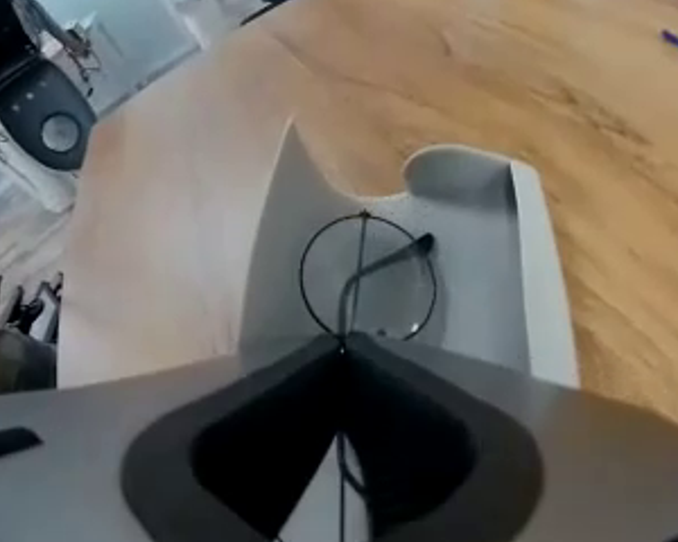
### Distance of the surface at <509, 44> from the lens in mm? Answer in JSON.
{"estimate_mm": 183}

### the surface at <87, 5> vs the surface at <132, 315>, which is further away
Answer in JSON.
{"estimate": "surface at <87, 5>"}

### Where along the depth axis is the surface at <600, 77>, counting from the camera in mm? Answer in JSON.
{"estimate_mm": 148}

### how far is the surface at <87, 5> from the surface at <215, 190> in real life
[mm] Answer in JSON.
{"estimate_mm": 3270}

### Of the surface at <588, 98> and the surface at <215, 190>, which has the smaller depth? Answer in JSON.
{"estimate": "surface at <588, 98>"}

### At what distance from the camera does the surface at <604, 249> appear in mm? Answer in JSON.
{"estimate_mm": 120}

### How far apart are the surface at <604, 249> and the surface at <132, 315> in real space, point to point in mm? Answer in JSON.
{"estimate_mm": 242}

